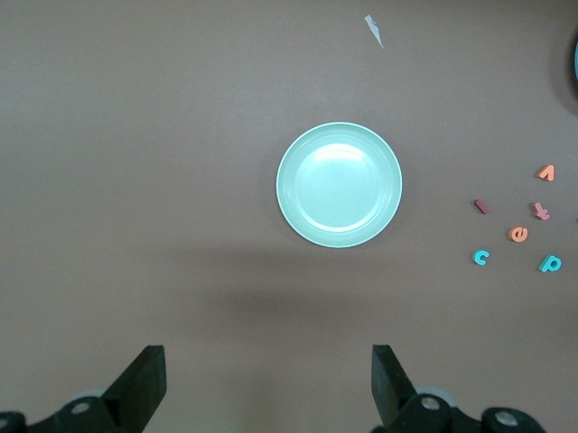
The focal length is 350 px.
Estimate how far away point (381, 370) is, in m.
0.133
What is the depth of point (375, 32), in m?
0.545
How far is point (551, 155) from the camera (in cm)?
56.6
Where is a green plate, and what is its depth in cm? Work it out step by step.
Pixel: (339, 184)
Opposite edges: (275, 185), (402, 185)
Size in pixels = 402 − 275 = 127 px
Physical size ≈ 19.9 cm
Depth = focal length × physical size / size in pixels = 350 × 19.9 / 127 = 54.8 cm
